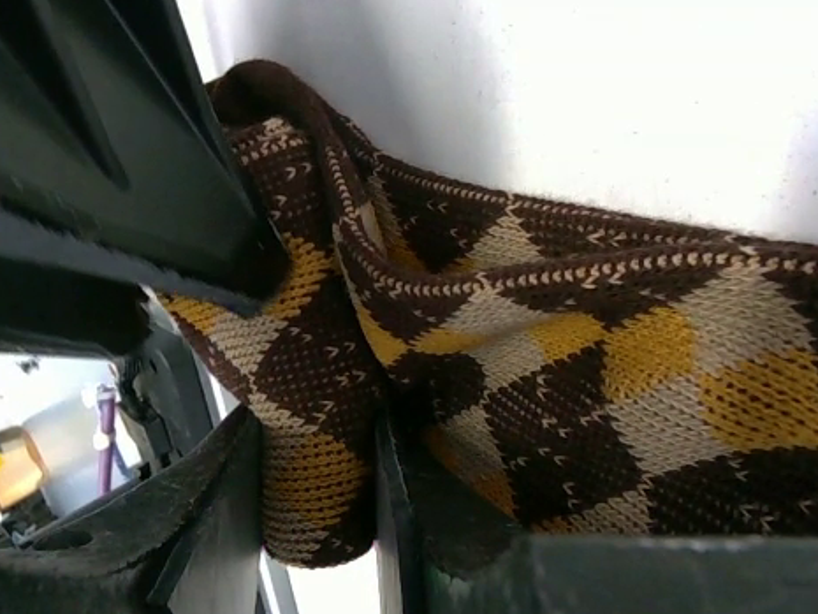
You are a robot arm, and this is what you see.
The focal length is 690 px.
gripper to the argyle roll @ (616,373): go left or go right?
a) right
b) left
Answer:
a)
